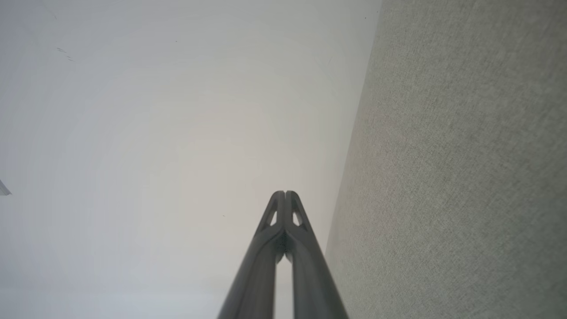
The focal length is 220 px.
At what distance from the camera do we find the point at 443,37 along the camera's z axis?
6.34 inches

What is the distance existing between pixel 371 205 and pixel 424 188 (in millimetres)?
110

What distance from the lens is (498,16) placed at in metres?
0.116

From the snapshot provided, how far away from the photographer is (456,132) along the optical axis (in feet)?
0.487

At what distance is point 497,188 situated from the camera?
4.71 inches

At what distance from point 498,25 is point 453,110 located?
0.055 meters

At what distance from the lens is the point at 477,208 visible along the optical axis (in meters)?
0.133

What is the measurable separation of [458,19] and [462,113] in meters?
0.068

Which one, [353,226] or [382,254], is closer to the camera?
[382,254]

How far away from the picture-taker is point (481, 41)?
128 millimetres

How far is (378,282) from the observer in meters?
0.263

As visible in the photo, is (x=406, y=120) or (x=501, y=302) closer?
(x=501, y=302)

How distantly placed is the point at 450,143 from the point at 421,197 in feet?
0.180

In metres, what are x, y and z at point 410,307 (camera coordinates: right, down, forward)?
(0.121, 0.138, 0.200)

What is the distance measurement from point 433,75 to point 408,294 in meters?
0.199

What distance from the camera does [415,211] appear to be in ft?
0.634

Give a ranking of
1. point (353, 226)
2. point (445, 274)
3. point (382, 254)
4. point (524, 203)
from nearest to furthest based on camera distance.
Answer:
point (524, 203) → point (445, 274) → point (382, 254) → point (353, 226)

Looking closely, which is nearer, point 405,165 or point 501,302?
point 501,302

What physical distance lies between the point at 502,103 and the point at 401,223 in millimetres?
138

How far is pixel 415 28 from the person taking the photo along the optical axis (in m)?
0.199

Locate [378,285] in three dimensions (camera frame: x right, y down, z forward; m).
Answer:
(0.118, 0.152, 0.261)

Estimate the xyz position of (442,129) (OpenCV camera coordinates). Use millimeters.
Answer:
(122, -24, 162)

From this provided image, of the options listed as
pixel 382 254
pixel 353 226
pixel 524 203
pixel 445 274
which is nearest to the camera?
pixel 524 203
